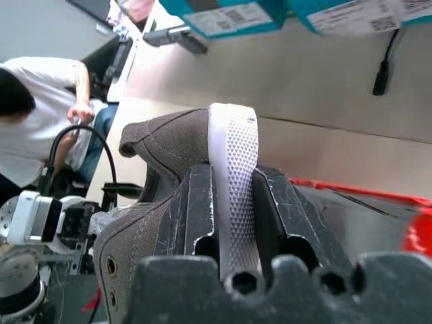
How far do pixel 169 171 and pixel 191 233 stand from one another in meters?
0.071

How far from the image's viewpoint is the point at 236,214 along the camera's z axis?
91mm

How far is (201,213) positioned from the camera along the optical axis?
6.6cm

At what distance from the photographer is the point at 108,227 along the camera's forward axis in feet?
0.438

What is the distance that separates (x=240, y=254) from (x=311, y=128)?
0.812ft

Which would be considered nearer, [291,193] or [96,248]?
[291,193]

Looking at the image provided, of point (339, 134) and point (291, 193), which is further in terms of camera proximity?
point (339, 134)

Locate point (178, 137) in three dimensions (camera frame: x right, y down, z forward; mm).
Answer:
(-16, -11, 127)

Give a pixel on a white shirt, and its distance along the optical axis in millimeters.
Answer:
(40, 129), 1088 millimeters

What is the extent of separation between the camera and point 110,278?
0.127 m

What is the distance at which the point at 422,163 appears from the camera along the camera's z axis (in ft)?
0.735

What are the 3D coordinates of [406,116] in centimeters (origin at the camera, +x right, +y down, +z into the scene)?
(17.7, -4.1, 24.1)

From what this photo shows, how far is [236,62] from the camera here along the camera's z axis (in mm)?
411

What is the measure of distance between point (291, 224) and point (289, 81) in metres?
0.309

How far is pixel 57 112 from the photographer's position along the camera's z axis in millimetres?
1111

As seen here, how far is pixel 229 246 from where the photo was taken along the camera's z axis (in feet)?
0.291

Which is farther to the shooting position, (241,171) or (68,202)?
(68,202)

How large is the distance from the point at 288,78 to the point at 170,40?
0.786 feet
